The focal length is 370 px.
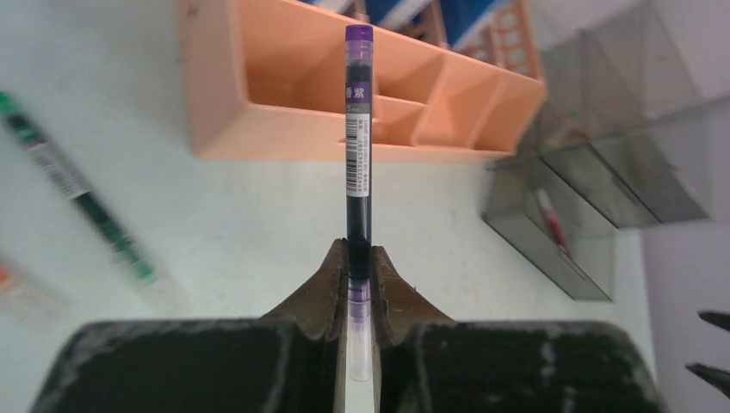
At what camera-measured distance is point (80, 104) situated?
7.83 inches

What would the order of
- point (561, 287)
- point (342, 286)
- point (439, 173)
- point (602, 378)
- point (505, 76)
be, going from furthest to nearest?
point (561, 287), point (439, 173), point (505, 76), point (342, 286), point (602, 378)

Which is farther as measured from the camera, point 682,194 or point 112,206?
point 682,194

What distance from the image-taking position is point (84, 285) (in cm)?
18.7

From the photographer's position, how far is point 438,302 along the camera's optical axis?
35.0 centimetres

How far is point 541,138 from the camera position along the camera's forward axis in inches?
15.73

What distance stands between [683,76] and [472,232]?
0.227 meters

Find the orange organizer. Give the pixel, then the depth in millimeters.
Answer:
(258, 129), 194 millimeters

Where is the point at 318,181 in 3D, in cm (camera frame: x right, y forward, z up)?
(-3.8, 28.8, 2.1)

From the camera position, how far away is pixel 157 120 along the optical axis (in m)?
0.222

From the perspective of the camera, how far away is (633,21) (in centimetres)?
37.2

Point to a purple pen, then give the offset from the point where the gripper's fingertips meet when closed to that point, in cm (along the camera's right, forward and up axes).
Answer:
[359,146], offset (-0.1, -2.1, 3.9)

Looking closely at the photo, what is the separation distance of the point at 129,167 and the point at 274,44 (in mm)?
111

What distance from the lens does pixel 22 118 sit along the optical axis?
0.182 metres

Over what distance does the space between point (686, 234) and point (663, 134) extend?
581 mm

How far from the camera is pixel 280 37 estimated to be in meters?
0.220

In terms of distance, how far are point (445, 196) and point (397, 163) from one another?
0.070 m

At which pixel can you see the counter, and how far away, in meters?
(215, 224), 0.233 meters

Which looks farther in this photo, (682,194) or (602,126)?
(682,194)

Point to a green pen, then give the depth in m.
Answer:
(77, 202), 0.190 m

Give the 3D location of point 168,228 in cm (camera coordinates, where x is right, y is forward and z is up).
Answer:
(-11.7, 21.6, -1.2)
